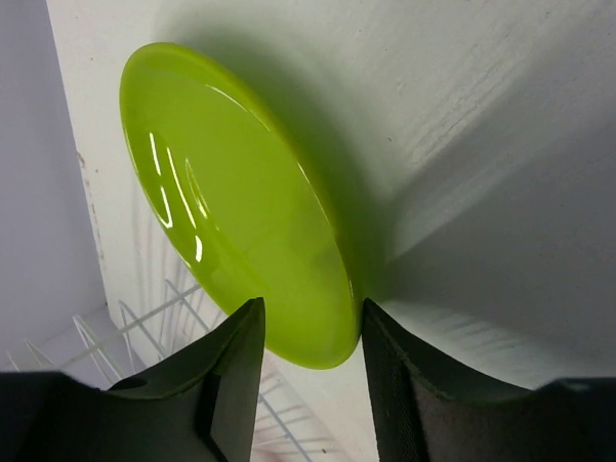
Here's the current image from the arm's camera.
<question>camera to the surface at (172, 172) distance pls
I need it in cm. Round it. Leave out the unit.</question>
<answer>20</answer>
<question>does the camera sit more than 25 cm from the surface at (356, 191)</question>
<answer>no</answer>
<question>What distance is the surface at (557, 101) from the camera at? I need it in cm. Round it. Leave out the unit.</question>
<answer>8</answer>
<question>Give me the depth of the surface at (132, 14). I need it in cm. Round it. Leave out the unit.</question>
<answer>18</answer>
